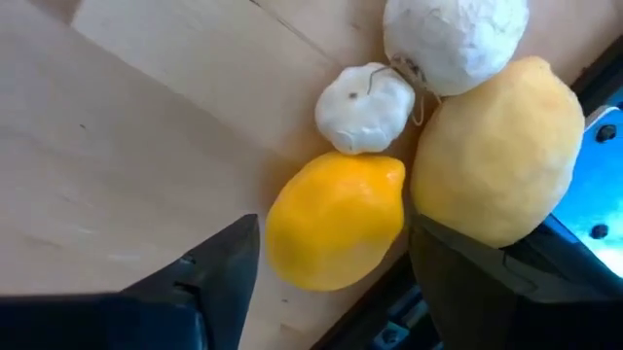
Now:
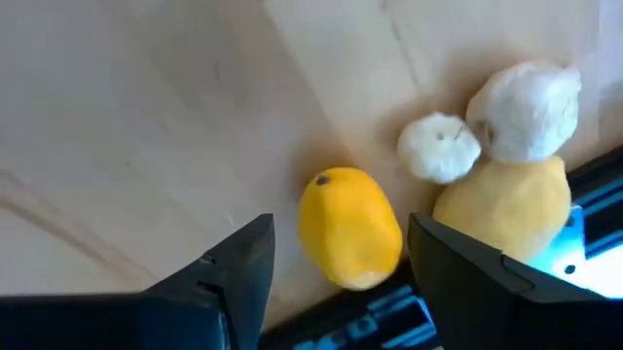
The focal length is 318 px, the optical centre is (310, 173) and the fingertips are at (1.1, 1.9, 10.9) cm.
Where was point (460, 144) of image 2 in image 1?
[380, 95]
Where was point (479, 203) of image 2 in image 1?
[444, 155]
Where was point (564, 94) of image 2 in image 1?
out of view
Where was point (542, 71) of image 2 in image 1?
out of view
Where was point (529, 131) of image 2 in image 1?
[450, 44]
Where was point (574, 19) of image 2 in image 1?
out of view
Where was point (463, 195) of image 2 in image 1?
[423, 152]
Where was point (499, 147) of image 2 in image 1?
[433, 79]
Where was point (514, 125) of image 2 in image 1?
[430, 44]
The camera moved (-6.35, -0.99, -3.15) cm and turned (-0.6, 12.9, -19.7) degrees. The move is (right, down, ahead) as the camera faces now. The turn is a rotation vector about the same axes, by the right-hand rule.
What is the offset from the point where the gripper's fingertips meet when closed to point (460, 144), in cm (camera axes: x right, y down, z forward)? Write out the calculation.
Same point in image 1: (380, 95)
Lens distortion: small
Without the rotation = (380, 95) rotated by (0.6, -12.9, 19.7) degrees = (331, 109)
Shift in x = 331 - 460 = -129 px
Pixels from centre = 331 - 310 = 21 px
Depth = (focal length · move right - pixels from centre · move ahead) / shift = (318 · (-6.35) - 21 · (-3.15)) / (-129) = (-2019.3 - (-66.15)) / (-129) = -1953.15 / (-129) = 15.1 cm
Right of the camera = (x - centre x) · depth / focal length = (460 - 310) · 15.1 / 318 = 7.1 cm
Down from the camera = (y - centre y) · depth / focal length = (144 - 173) · 15.1 / 318 = -1.4 cm
From the fingertips = (right, down, depth) - fingertips = (7.1, -1.4, 15.1) - (1.1, 1.9, 10.9) = (6.0, -3.3, 4.2) cm
Between the fingers? no
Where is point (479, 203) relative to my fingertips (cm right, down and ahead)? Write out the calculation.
Same point in image 1: (444, 155)
Lens distortion: small
Without the rotation = (444, 155) rotated by (0.6, -12.9, 19.7) degrees = (366, 185)
Shift in x = 366 - 479 = -113 px
Pixels from centre = 366 - 310 = 56 px
Depth = (focal length · move right - pixels from centre · move ahead) / shift = (318 · (-6.35) - 56 · (-3.15)) / (-113) = (-2019.3 - (-176.4)) / (-113) = -1842.9 / (-113) = 16.3 cm
Right of the camera = (x - centre x) · depth / focal length = (479 - 310) · 16.3 / 318 = 8.7 cm
Down from the camera = (y - centre y) · depth / focal length = (203 - 173) · 16.3 / 318 = 1.5 cm
From the fingertips = (right, down, depth) - fingertips = (8.7, 1.5, 16.3) - (1.1, 1.9, 10.9) = (7.6, -0.4, 5.4) cm
Between the fingers? no
